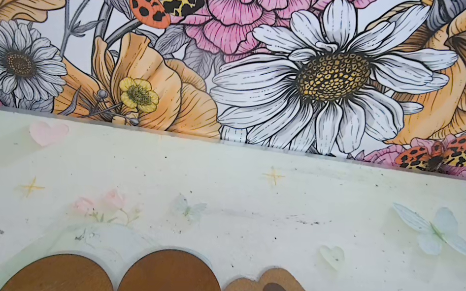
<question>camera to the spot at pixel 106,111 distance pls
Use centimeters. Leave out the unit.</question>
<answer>52</answer>
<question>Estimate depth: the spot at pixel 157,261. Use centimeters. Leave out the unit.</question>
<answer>36</answer>
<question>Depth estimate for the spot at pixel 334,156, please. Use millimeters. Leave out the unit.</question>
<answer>601</answer>
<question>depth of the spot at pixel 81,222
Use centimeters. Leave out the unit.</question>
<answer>38</answer>
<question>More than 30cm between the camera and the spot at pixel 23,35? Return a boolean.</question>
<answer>True</answer>
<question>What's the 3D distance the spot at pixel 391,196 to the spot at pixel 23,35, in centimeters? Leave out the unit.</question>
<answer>58</answer>
